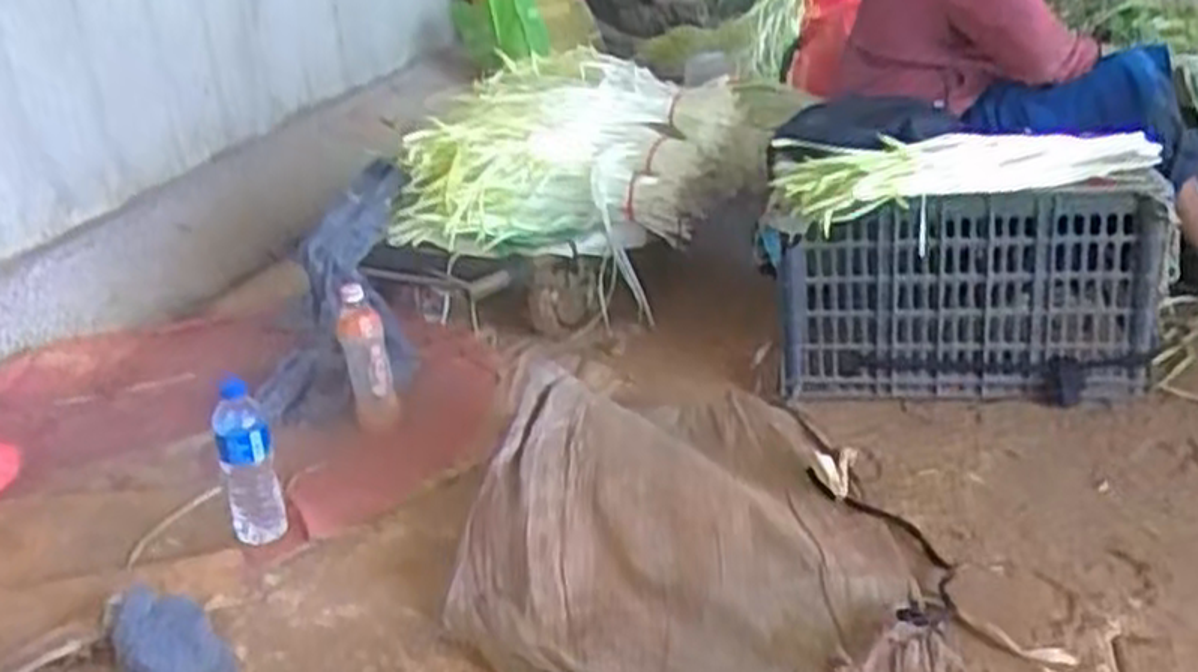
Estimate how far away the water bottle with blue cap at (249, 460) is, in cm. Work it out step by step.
Edge pixels: (230, 374), (265, 545)
True size ≈ 21.2 cm
Size in pixels = √((265 - 230)² + (545 - 374)²) = 175 px
Focal length ≈ 1130 px
Distance from the camera = focal length × true size / size in pixels = 1130 × 21.2 / 175 = 136.9 cm
